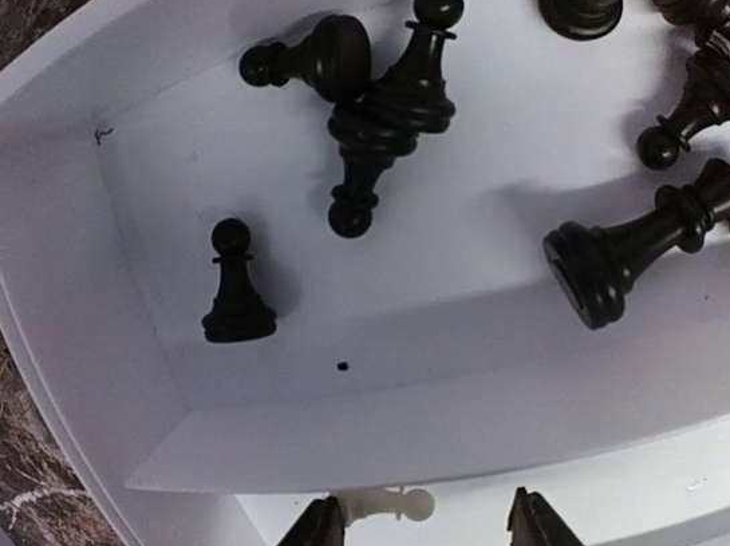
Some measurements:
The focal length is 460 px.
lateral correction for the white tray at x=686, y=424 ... Right.
